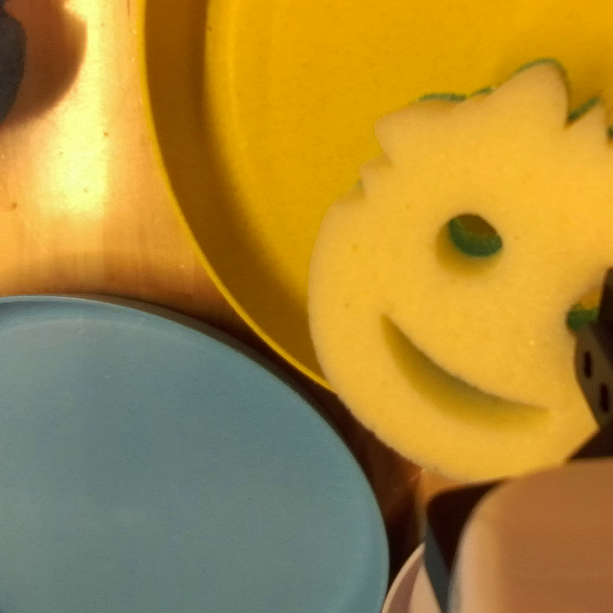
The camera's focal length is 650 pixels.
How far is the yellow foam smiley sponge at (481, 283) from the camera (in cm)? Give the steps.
Physical span ≈ 9.4 cm
Opposite edges: (381, 439), (597, 103)
Apparent span = √((597 − 381)² + (439 − 103)²) = 399 px
Depth = focal length × physical span / apparent span = 650 × 9.4 / 399 = 15.3 cm
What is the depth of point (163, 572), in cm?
32.9
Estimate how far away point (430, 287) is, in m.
0.153
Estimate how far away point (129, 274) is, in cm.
25.8
